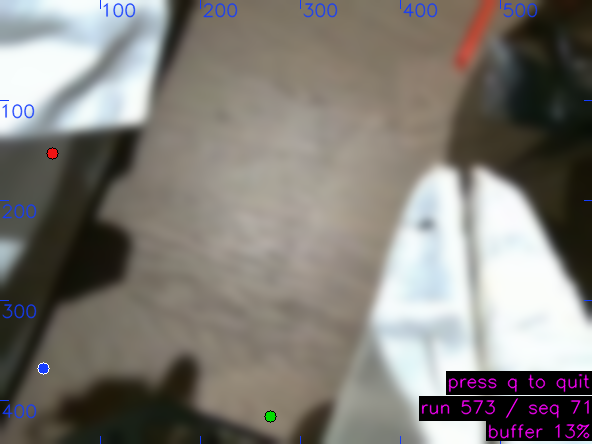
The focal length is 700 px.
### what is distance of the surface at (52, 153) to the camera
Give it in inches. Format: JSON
{"result_in": 16.2}

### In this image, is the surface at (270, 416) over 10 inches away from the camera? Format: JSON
{"result": true}

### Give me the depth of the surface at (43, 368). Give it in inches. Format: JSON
{"result_in": 29.6}

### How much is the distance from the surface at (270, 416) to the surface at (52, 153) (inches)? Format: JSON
{"result_in": 18.5}

